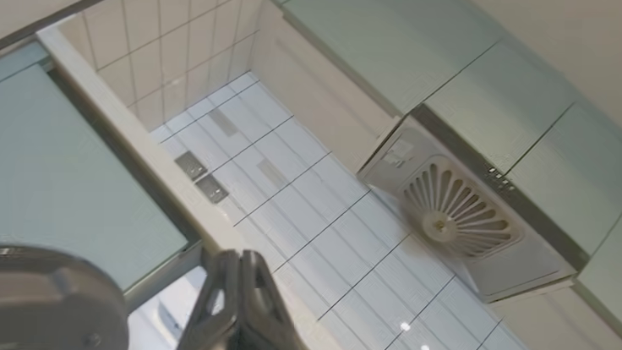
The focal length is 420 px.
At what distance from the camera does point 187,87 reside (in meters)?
1.243

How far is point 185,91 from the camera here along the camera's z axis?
1255 millimetres

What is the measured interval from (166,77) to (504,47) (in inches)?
40.52

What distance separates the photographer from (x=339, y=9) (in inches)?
49.89

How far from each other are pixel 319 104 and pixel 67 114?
0.771 meters

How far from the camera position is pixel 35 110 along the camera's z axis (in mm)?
718

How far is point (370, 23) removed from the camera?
1.274m

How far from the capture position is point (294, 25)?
1.233 m

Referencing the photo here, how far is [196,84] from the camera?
1.272 meters

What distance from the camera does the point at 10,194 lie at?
636 mm

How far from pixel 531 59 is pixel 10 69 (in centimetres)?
143.7

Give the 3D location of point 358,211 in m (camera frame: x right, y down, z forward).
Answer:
(0.145, 0.117, 1.334)

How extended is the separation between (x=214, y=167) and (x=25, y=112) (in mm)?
599

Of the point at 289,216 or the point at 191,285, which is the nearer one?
the point at 191,285

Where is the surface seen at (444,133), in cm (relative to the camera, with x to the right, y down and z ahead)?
(35.6, -10.9, 121.6)

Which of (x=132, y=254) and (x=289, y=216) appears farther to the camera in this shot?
(x=289, y=216)

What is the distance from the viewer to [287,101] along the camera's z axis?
55.52 inches

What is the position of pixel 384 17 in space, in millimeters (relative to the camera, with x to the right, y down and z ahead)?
(213, -465, 1311)

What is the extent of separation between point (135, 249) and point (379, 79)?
82.3 cm

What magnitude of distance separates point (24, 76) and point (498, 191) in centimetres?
117.3
